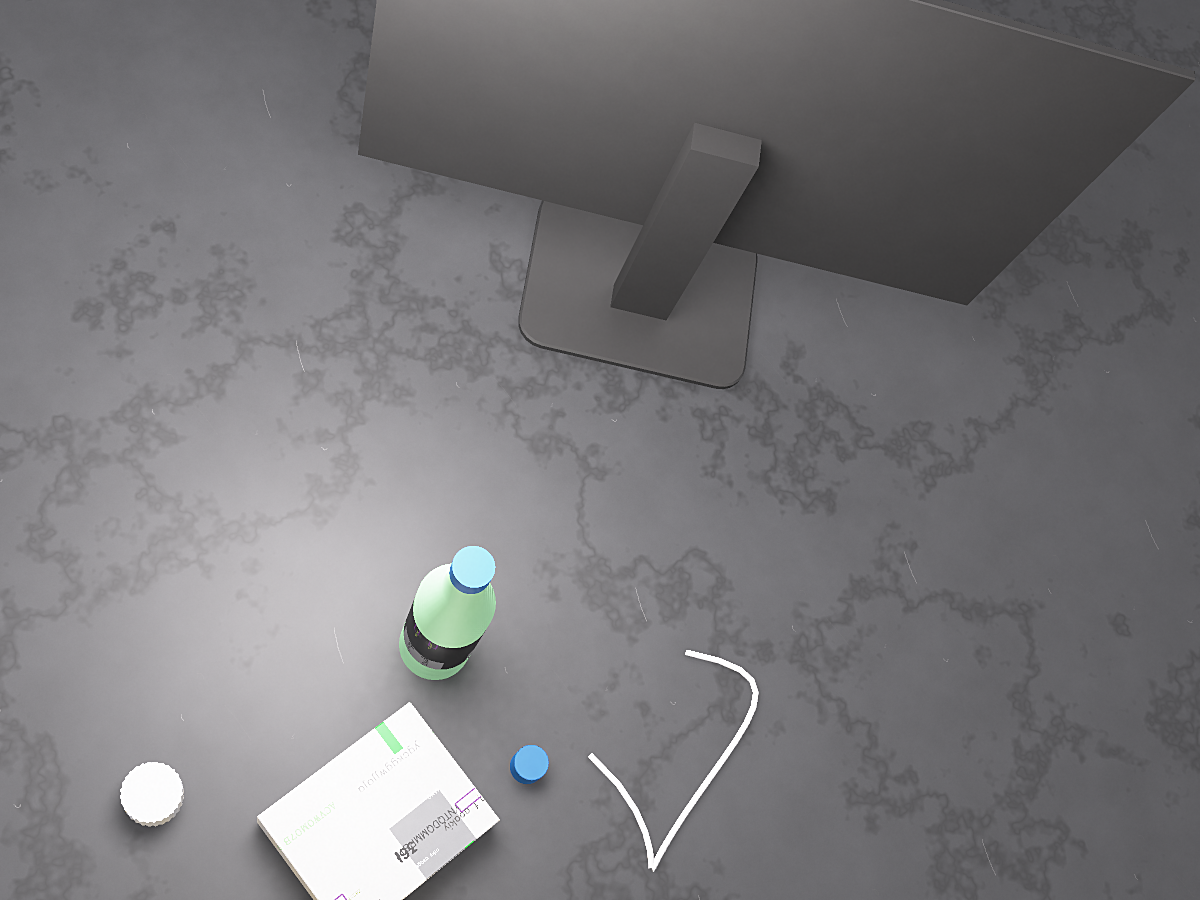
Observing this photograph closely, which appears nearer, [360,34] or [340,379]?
[340,379]

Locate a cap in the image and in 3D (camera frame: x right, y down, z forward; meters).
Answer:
(152,794), at (-0.339, 0.261, 1.077)

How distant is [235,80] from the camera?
1344 millimetres

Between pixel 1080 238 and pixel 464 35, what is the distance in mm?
766

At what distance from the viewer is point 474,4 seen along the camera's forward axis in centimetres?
101.3

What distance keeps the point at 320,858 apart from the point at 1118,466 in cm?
85.1

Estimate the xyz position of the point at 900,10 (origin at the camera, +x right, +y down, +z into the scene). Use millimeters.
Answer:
(203, -296, 958)

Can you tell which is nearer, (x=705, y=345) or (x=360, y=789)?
(x=360, y=789)

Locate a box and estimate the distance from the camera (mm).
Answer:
(378,815), 1097 mm

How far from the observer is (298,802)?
108.7cm

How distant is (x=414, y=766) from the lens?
1116mm

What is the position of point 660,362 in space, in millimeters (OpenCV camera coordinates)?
(56, -82, 1325)

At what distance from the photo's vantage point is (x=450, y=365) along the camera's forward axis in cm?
128.7

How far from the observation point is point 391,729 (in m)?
1.122

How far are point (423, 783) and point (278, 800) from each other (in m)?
0.116

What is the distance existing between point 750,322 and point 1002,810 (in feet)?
1.643

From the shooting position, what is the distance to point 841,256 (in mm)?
1247

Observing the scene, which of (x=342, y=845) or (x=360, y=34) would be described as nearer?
(x=342, y=845)

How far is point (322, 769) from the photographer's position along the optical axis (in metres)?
1.100
